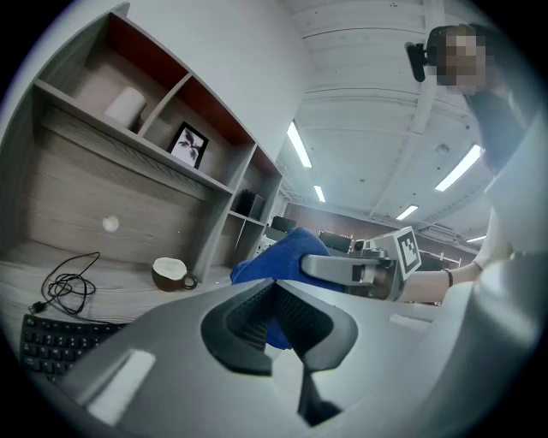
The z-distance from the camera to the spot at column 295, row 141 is 1969mm.
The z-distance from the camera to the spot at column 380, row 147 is 1771mm.
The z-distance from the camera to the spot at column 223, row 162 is 494mm.
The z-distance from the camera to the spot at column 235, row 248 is 688mm.
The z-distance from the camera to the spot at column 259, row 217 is 661mm.
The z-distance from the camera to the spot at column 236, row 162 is 465mm.
